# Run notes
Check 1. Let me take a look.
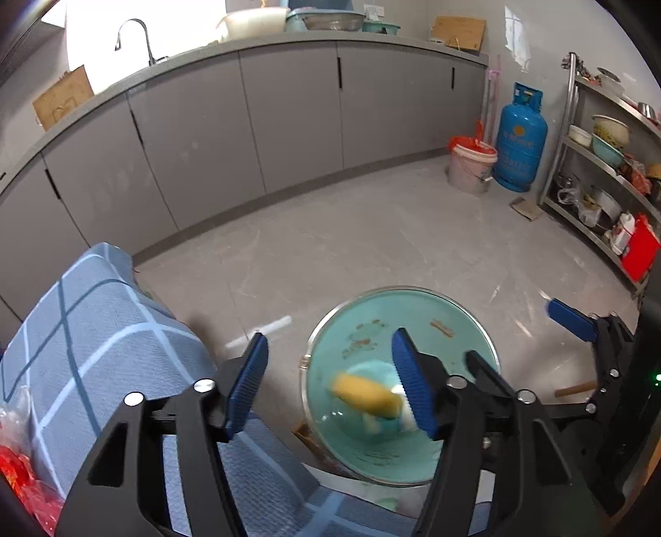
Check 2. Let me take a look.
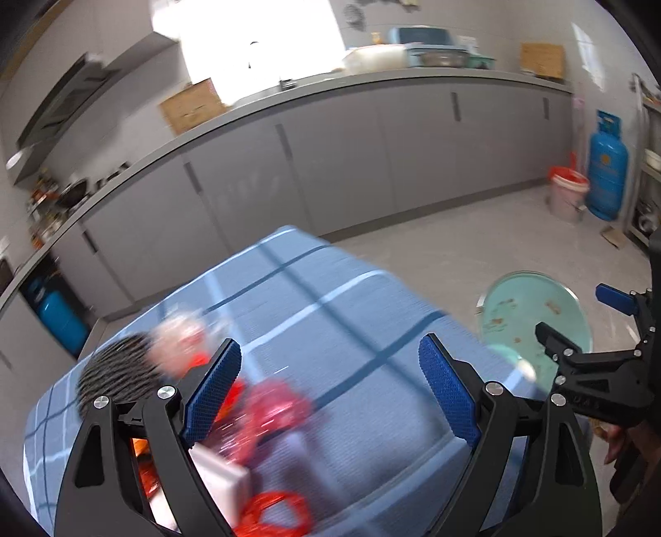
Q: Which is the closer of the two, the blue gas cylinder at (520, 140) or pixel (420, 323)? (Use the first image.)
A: Pixel (420, 323)
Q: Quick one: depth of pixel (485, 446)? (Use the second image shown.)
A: 44 millimetres
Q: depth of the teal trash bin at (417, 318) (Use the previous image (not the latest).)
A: 316 millimetres
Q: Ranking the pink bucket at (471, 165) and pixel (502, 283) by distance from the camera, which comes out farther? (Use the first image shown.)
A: The pink bucket at (471, 165)
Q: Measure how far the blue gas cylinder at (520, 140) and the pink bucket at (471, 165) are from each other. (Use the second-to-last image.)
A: 421 millimetres
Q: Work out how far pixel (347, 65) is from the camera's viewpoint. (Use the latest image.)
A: 935 millimetres
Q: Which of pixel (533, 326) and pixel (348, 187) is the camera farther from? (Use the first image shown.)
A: Pixel (348, 187)
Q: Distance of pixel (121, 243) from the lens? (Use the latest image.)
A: 1048 millimetres
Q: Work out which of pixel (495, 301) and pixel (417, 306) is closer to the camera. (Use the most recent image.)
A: Pixel (417, 306)
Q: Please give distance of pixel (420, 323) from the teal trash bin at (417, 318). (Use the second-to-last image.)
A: 13 millimetres
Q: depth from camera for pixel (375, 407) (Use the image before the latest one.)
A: 370 millimetres
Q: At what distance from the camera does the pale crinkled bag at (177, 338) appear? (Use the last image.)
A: 190 millimetres
